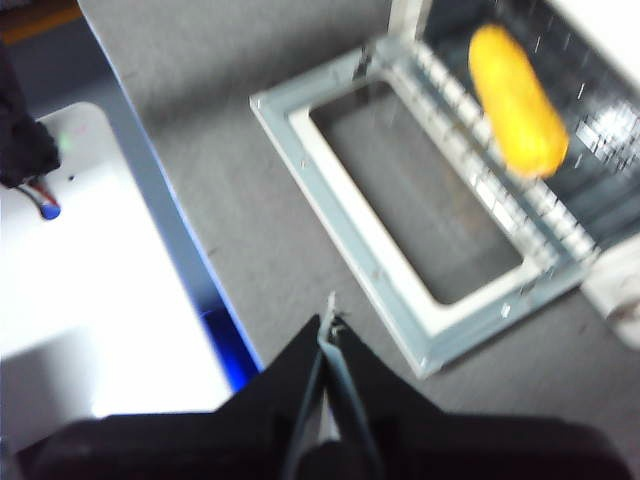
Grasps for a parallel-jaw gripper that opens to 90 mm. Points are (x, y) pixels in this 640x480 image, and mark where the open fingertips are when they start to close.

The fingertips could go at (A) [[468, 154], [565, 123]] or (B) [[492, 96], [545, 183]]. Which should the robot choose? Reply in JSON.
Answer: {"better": "A", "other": "finger_hits_object"}

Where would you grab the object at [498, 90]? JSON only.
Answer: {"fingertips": [[463, 137], [554, 102]]}

